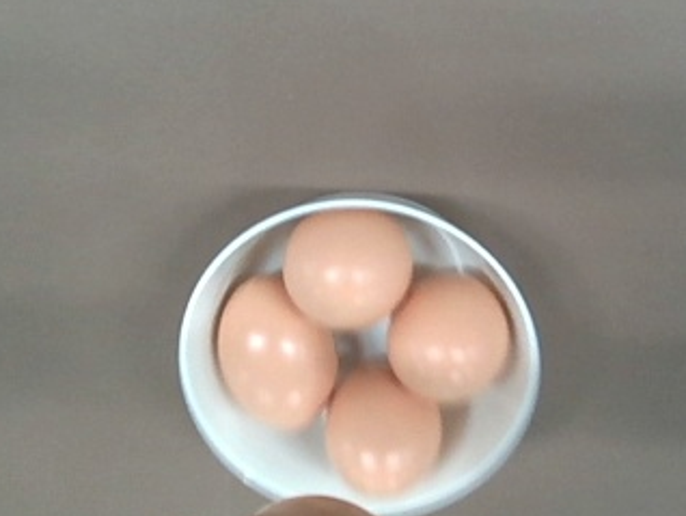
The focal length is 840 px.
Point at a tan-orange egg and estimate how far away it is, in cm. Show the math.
Position in the image: (348, 264)
Edge pixels: (283, 269), (410, 269)
Size in pixels = 410 - 283 = 127 px
Physical size ~ 4.0 cm
Depth = focal length * physical size / size in pixels = 840 * 4.0 / 127 = 26.5 cm
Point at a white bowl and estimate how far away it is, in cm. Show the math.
Position in the image: (285, 465)
Edge pixels: (185, 319), (538, 387)
Size in pixels = sqrt((538 - 185)**2 + (387 - 319)**2) = 359 px
Physical size ~ 12.0 cm
Depth = focal length * physical size / size in pixels = 840 * 12.0 / 359 = 28.1 cm
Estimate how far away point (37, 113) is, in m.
0.294
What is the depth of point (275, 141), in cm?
29.4
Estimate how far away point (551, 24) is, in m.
0.275
